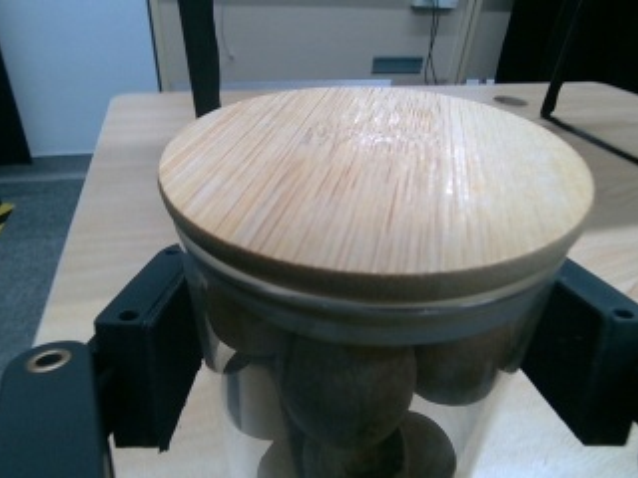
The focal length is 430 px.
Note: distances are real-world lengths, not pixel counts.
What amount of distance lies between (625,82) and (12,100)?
196.8 cm

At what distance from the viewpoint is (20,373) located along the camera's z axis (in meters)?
0.06

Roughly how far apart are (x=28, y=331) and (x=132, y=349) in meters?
1.14

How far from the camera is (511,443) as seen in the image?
0.21 metres

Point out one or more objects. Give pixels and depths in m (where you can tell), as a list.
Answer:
- round bamboo lid (371,184): 0.065 m
- glass jar (353,397)

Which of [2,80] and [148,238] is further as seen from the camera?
[2,80]

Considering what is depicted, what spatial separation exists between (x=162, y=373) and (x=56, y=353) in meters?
0.02

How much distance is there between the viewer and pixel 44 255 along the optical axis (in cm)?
122.7

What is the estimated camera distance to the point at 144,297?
0.243ft

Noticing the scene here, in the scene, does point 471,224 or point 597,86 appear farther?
point 597,86

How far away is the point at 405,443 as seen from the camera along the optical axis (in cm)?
6.8

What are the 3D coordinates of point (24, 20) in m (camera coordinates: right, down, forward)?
(-0.954, -0.708, 1.367)

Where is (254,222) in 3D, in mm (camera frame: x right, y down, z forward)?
(-9, -2, 57)

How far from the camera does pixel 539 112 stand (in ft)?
2.25

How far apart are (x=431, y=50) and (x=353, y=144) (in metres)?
1.95

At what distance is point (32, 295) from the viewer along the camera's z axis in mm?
1087

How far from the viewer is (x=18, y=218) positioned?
1373mm

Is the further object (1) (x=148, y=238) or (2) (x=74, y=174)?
(2) (x=74, y=174)
